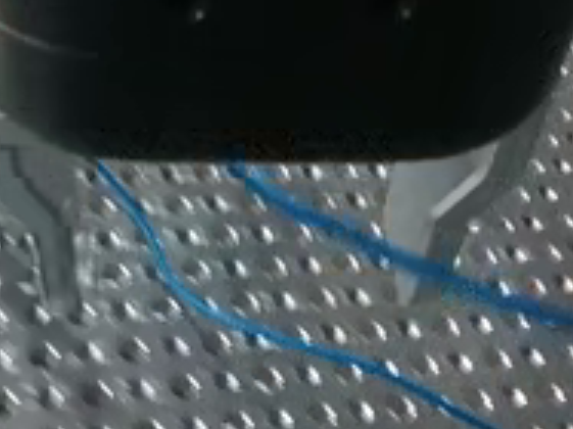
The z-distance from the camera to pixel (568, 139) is 0.42 m.
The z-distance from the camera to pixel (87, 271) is 0.30 m.
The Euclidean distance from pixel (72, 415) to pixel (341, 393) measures 0.09 m.
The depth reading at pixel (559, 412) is 0.33 m.
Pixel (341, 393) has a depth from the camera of 0.31 m.
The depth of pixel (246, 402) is 0.29 m.
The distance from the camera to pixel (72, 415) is 0.27 m.
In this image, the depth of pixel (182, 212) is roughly 0.33 m.
